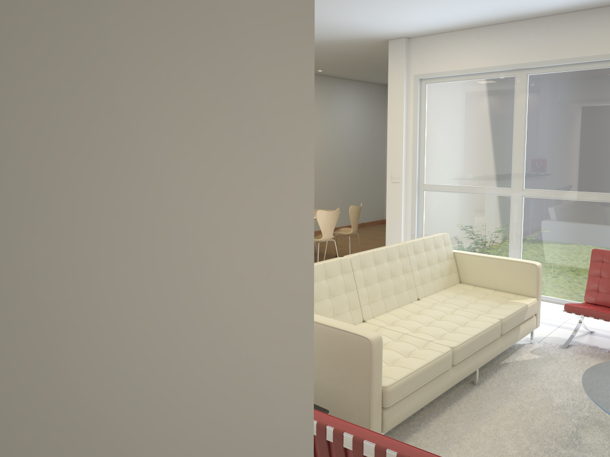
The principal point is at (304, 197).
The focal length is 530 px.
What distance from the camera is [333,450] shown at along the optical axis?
180cm

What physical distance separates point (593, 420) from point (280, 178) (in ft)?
12.8

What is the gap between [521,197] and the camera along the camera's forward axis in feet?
20.1

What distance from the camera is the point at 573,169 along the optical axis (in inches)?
226

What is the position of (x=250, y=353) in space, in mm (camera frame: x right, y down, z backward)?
(-24, 68, -229)

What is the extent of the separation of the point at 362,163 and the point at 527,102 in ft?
18.7

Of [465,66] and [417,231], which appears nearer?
[465,66]

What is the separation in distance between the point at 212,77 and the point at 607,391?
3382 mm

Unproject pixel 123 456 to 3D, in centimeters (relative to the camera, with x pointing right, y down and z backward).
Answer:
(-6, 9, -19)

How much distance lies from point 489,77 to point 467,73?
0.27 meters

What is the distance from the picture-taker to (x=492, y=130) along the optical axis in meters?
6.33

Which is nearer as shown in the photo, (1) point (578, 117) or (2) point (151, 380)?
(2) point (151, 380)

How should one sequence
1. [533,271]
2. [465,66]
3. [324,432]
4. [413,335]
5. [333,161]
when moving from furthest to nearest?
1. [333,161]
2. [465,66]
3. [533,271]
4. [413,335]
5. [324,432]

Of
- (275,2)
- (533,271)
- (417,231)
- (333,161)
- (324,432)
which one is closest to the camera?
(275,2)

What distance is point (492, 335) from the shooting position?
389 centimetres

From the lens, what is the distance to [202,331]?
0.21 m

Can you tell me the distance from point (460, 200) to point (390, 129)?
1.33 meters

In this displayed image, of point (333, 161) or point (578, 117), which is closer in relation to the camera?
point (578, 117)

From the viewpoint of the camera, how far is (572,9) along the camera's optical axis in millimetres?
5512

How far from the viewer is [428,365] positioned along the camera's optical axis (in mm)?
3208

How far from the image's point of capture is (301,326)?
0.25m

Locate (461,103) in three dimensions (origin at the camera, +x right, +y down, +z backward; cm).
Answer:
(196, -117, -657)

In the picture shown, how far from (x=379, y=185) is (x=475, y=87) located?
5790 millimetres
